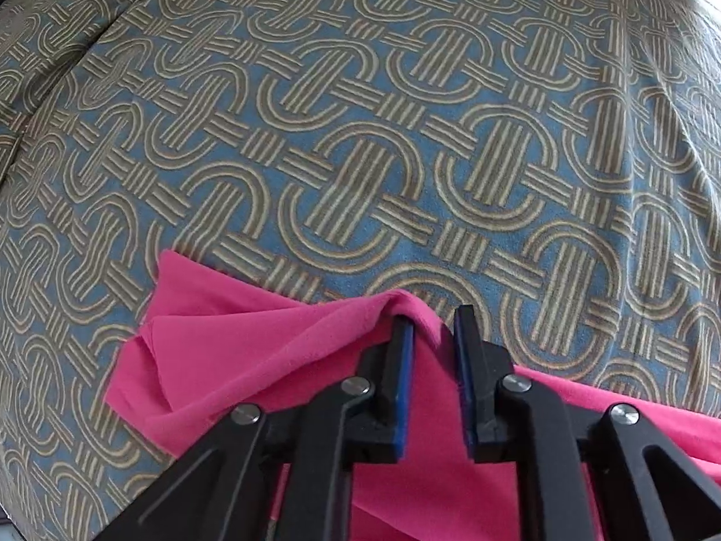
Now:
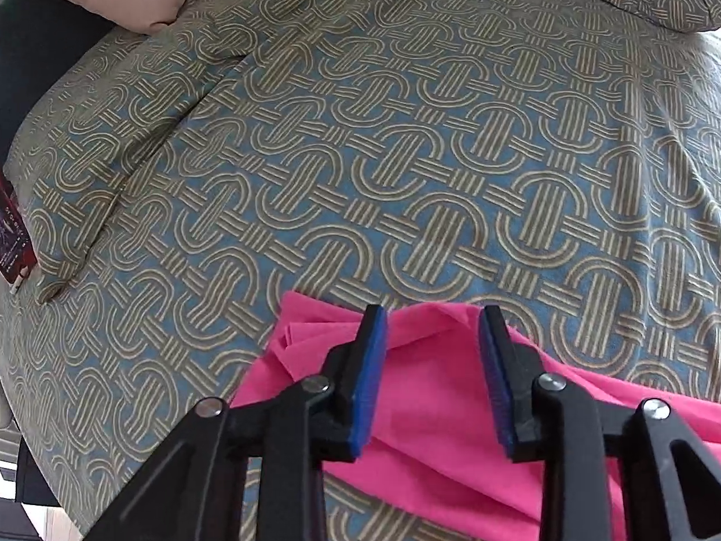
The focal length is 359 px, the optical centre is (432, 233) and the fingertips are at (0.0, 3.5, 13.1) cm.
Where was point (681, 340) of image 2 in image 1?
[660, 335]
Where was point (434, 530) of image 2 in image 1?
out of view
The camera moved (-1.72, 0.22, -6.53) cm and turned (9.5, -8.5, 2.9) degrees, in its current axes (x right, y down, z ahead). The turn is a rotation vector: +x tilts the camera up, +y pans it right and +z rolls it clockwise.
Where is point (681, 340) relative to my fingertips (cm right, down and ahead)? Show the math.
Same point in image 1: (660, 335)
Lens distortion: too large to triangulate
Estimated depth: about 21.9 cm
Right of the camera: about 19.3 cm
Down from the camera: about 8.3 cm
Offset = (right, down, depth) - fingertips = (19.3, 8.3, 21.9) - (0.0, 3.5, 13.1) = (19.3, 4.8, 8.8) cm
If I closed now, would that point be between the fingertips? no
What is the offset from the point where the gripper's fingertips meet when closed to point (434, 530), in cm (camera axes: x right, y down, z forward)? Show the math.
Same point in image 1: out of view, so can't triangulate
Estimated depth: about 15.4 cm
Right of the camera: about 0.1 cm
Down from the camera: about 17.2 cm
Offset = (right, down, depth) - fingertips = (0.1, 17.2, 15.4) - (0.0, 3.5, 13.1) = (0.1, 13.7, 2.3) cm
If I closed now, would that point be between the fingertips? no
